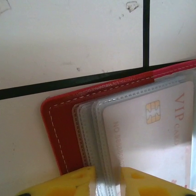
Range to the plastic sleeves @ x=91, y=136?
8.5 centimeters

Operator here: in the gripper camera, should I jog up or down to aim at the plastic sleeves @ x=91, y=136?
up

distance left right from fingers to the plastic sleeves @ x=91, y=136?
left: 0.8 centimeters

